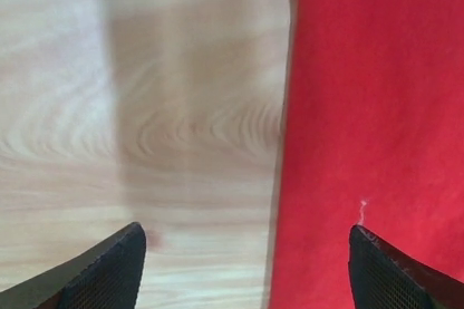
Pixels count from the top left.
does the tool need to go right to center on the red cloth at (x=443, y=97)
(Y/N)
Y

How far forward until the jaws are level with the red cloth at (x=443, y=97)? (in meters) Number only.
0.061

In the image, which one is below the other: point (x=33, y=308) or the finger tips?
point (x=33, y=308)

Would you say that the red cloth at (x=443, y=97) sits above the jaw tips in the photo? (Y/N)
Y

